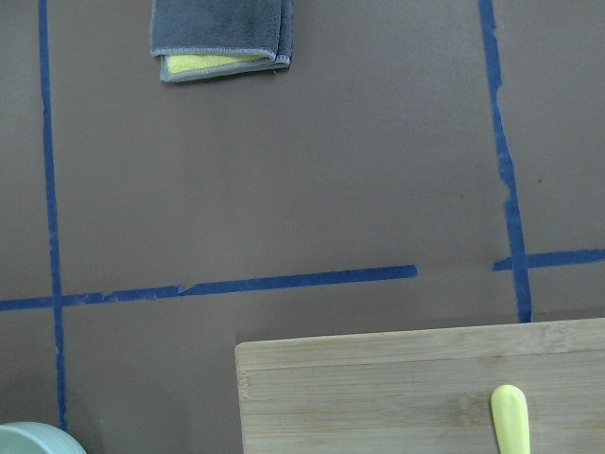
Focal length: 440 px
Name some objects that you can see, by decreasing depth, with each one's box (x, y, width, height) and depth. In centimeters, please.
1. folded gray cloth: [150, 0, 142, 81], 37.6 cm
2. wooden cutting board: [235, 319, 370, 135], 31.4 cm
3. yellow handled utensil: [491, 385, 39, 69], 29.3 cm

